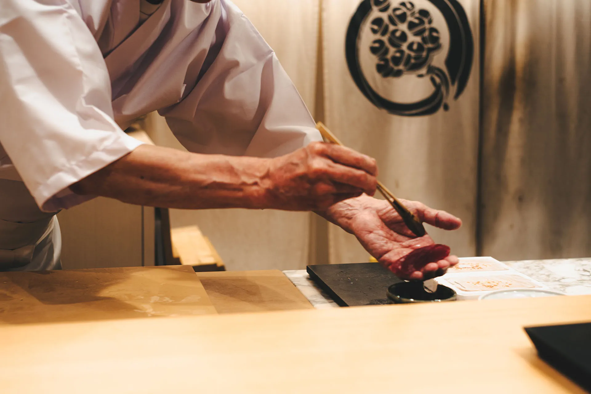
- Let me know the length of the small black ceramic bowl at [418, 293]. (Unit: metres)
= 0.075
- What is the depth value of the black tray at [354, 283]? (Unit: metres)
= 0.839
